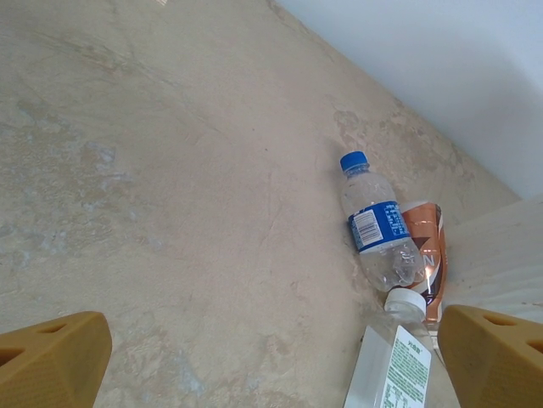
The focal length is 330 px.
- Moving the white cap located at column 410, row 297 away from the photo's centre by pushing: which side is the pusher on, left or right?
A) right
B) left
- B)
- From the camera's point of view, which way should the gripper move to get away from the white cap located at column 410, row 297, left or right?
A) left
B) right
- A)
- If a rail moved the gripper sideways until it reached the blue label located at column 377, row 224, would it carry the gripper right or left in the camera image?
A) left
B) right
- B)
